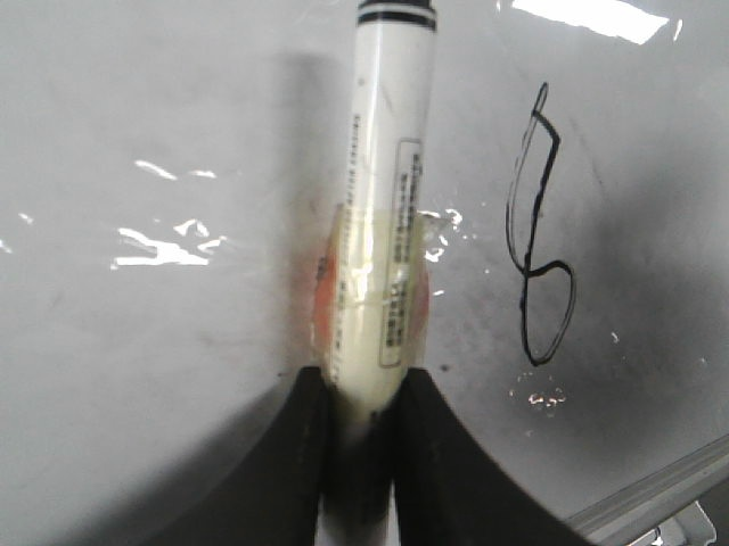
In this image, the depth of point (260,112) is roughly 116 millimeters.
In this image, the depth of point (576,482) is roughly 203 millimeters.
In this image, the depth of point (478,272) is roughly 164 millimeters.
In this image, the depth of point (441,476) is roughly 76 millimeters.
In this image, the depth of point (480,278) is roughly 164 millimeters.
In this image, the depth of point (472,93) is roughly 155 millimeters.
